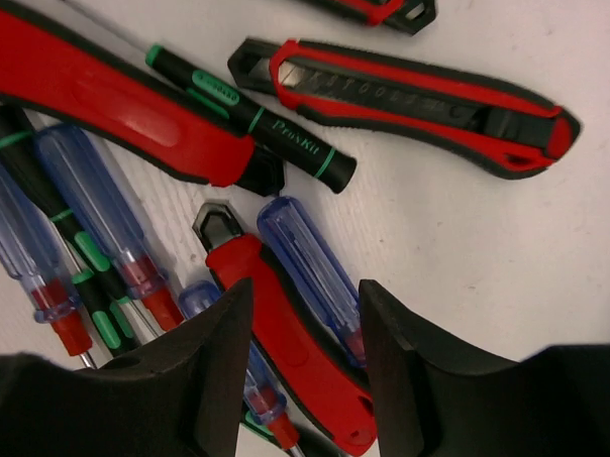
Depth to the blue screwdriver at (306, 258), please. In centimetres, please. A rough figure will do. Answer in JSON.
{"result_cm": 18}
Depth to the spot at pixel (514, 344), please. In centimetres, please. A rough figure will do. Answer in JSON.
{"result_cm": 23}
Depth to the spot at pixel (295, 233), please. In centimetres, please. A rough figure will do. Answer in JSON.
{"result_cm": 18}
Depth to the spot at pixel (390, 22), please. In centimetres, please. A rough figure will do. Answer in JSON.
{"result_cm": 16}
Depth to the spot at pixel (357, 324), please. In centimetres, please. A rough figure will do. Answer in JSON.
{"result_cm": 20}
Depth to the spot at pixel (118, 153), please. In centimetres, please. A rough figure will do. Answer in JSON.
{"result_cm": 18}
